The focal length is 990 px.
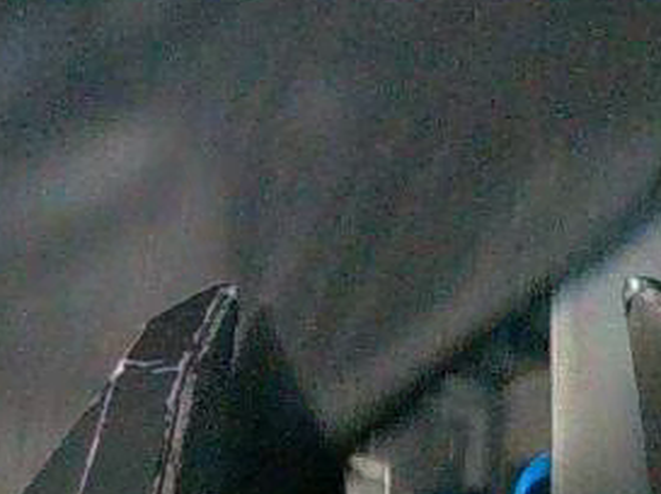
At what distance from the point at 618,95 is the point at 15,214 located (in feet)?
0.274

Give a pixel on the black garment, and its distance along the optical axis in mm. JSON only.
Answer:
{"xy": [299, 173], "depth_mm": 130}

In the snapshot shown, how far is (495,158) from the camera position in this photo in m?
0.122

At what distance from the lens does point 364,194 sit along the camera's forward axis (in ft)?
0.407

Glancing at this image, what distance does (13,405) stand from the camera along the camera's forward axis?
0.125m

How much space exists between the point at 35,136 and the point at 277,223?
4.2 centimetres

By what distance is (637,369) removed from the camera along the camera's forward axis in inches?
4.29

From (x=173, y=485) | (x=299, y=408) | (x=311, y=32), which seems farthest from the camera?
(x=311, y=32)

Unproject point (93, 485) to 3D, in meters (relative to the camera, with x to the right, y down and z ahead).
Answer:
(-0.019, 0.019, 0.078)

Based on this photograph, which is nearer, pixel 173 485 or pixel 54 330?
pixel 173 485

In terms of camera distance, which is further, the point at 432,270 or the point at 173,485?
the point at 432,270

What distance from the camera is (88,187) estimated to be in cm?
13.8

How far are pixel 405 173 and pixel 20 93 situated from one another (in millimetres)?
62

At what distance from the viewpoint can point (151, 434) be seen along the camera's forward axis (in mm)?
82

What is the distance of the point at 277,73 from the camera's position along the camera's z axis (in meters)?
0.137

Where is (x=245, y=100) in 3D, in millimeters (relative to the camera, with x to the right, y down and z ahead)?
(-12, -21, 137)

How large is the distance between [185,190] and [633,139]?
5.9cm

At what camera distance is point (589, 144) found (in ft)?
0.397
